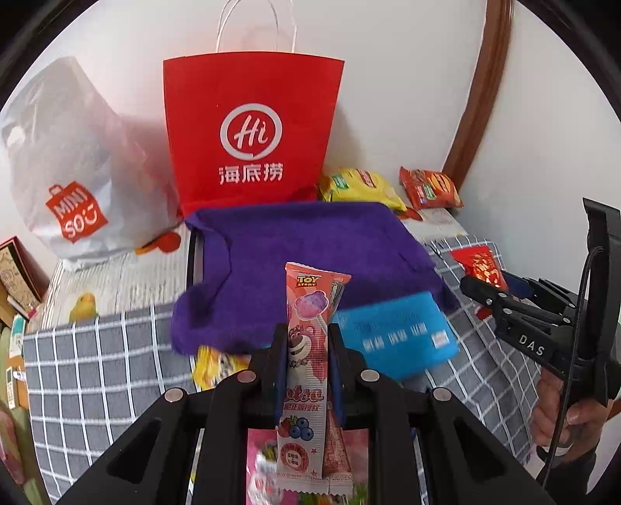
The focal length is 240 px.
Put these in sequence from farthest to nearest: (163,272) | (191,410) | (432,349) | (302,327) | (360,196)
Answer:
(360,196), (163,272), (432,349), (302,327), (191,410)

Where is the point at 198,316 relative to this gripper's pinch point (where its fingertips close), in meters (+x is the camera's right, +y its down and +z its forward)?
(-0.117, 0.015, 0.107)

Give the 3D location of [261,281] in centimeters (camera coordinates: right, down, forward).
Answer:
(-5.8, 1.4, 30.8)

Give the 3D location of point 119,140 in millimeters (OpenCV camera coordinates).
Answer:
(-243, -169, 204)

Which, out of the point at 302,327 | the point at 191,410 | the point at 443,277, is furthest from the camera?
the point at 443,277

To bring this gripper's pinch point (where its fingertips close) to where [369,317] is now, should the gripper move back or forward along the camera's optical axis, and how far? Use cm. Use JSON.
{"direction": "forward", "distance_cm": 9.7}

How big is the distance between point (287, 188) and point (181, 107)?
0.20 m

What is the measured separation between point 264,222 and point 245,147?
0.12 metres

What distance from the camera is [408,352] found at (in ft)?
0.68

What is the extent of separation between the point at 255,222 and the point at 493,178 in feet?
2.06

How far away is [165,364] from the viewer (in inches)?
8.43

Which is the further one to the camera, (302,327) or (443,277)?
(443,277)

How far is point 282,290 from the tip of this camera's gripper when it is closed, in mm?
174

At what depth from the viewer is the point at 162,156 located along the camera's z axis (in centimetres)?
31.3

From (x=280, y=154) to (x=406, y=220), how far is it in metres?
0.30

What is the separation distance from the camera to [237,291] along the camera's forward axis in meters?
0.29

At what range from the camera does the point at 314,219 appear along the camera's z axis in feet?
1.29

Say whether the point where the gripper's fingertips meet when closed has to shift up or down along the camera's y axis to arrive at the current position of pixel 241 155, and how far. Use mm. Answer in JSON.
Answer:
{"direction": "up", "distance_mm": 196}

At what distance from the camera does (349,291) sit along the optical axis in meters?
0.31

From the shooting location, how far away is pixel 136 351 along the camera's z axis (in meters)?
0.21

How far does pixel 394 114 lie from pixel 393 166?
147 millimetres

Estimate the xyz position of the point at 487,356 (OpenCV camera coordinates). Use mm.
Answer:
(275, 131, 268)

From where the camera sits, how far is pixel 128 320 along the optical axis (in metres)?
0.23

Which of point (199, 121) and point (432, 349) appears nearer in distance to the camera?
point (432, 349)

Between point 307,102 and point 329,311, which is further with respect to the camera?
point 307,102

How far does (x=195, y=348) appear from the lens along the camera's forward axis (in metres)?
0.22
